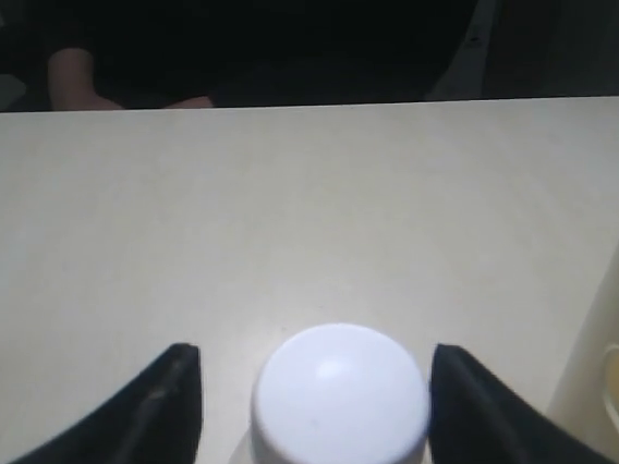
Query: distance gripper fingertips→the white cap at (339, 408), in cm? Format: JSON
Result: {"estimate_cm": 0.9}
